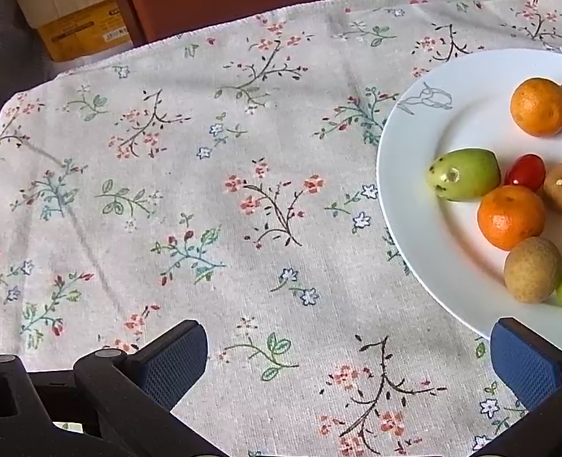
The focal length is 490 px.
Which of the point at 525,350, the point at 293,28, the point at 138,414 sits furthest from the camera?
the point at 293,28

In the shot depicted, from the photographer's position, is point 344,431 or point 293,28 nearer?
point 344,431

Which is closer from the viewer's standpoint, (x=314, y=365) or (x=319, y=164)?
(x=314, y=365)

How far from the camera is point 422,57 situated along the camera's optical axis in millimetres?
294

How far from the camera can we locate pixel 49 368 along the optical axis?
22.8 cm

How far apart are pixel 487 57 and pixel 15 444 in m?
0.31

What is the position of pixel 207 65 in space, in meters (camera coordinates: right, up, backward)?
(-0.053, 0.111, -0.321)

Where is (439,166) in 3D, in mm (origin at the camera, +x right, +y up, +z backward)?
(76, 30, -225)

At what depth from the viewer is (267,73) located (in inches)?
12.23

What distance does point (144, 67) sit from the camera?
32.9 centimetres

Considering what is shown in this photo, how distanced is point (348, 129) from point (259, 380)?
148 millimetres

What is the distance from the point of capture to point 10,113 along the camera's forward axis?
326 mm

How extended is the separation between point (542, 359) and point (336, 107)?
0.702ft

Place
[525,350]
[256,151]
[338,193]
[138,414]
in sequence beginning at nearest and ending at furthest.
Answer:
[138,414] → [525,350] → [338,193] → [256,151]

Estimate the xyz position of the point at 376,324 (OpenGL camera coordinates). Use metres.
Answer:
(0.043, -0.044, -0.217)

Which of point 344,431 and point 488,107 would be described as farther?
point 488,107

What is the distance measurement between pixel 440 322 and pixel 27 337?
216mm

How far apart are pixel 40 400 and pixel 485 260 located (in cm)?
19.8

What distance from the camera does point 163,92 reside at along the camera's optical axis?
1.032 feet

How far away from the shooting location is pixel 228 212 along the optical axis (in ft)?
0.86

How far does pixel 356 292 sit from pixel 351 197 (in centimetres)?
5.2

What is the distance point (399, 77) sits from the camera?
29.2cm

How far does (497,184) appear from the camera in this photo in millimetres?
220
